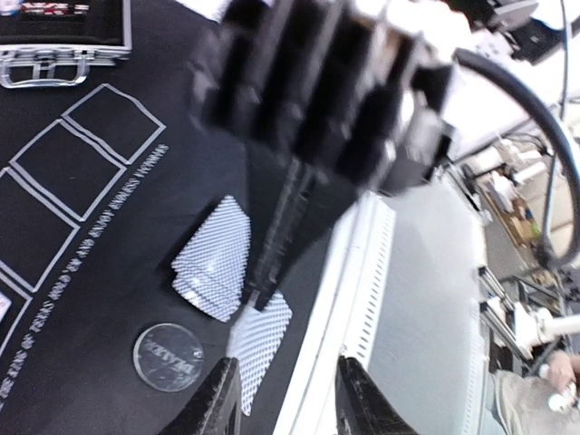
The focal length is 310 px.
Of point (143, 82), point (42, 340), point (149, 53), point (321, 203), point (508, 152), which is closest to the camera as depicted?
point (321, 203)

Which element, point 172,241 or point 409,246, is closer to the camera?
point 172,241

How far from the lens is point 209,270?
0.880 ft

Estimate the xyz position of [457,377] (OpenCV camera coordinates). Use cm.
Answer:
(32.6, 31.4, 47.5)

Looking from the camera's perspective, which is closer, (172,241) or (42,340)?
(42,340)

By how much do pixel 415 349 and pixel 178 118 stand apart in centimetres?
47.6

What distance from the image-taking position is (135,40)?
34.2 centimetres

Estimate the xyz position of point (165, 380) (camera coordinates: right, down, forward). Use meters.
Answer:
(-0.103, 0.140, 0.221)

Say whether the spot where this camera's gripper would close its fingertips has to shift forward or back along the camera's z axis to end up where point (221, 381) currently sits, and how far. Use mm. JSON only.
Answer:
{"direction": "back", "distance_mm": 18}

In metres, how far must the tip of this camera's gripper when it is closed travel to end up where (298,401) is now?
0.240

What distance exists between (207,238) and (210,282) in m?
0.041

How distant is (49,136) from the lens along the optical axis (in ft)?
0.772

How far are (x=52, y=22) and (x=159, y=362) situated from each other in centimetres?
42.1

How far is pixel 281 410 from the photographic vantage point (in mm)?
268

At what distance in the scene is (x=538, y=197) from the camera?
3644mm

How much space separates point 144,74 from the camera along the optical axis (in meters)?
0.332

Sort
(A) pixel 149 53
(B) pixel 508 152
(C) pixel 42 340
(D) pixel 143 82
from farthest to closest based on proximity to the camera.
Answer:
(B) pixel 508 152
(A) pixel 149 53
(D) pixel 143 82
(C) pixel 42 340

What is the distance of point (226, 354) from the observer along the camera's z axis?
10.49 inches

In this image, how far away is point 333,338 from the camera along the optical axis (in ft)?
1.135

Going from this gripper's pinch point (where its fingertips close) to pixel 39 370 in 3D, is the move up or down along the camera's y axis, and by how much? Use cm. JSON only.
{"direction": "down", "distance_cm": 6.9}

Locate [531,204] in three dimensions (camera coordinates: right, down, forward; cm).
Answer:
(377.8, -14.7, 375.4)

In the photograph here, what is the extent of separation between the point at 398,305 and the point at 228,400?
0.420 m

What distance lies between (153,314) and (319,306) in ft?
0.627

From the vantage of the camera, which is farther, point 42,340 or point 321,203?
point 42,340

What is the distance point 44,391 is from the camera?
0.523 ft

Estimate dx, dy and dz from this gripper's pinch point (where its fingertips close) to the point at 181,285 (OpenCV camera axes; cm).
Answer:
(-9.2, 1.0, 15.9)

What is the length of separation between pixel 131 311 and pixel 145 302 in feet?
0.050
